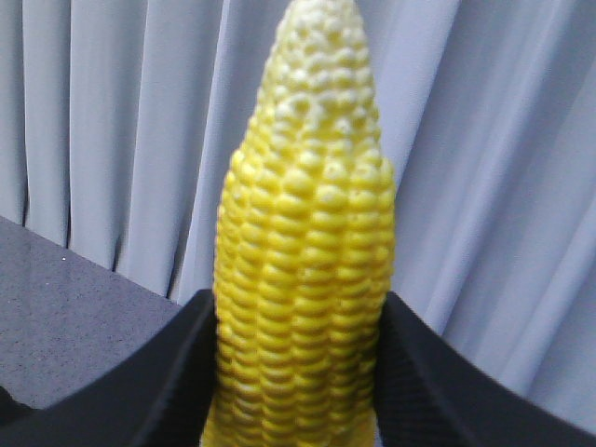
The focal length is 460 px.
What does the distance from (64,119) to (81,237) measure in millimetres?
229

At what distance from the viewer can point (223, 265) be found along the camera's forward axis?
10.2cm

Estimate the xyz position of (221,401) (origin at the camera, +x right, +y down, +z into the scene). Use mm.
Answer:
(-18, 44, 103)

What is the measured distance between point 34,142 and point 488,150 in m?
0.776

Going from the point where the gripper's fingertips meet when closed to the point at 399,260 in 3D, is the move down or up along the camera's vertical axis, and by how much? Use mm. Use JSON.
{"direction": "down", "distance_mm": 50}

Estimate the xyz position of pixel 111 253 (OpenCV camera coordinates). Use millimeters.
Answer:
(-364, 93, 890)

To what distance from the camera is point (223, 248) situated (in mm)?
102

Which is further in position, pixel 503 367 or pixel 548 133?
pixel 503 367

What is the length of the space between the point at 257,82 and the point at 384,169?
0.593 metres

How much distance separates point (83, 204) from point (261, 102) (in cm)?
85.7

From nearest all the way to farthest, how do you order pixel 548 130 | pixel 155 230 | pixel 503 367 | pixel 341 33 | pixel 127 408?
pixel 127 408 < pixel 341 33 < pixel 548 130 < pixel 503 367 < pixel 155 230

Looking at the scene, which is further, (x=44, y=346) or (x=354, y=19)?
(x=44, y=346)

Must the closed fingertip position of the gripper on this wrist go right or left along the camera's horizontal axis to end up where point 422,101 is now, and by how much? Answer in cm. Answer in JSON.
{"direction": "right", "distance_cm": 14.5}

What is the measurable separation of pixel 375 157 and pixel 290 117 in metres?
0.019

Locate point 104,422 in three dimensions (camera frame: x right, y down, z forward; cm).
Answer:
(-2.7, 3.0, 6.4)

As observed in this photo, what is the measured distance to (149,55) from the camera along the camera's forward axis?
0.673 meters

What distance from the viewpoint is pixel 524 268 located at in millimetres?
609

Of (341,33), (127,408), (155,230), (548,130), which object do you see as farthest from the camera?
(155,230)

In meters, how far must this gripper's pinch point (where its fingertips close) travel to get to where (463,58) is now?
0.513

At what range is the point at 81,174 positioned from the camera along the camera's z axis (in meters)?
0.833

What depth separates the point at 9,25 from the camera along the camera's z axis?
777 millimetres

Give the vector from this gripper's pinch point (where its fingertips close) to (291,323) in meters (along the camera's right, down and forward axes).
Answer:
(-0.002, -0.006, -0.026)

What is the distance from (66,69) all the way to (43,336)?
1.404 feet

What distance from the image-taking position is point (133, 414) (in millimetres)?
67

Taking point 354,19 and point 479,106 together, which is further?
point 479,106

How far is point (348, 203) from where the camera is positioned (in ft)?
0.302

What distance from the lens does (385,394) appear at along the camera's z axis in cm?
7.2
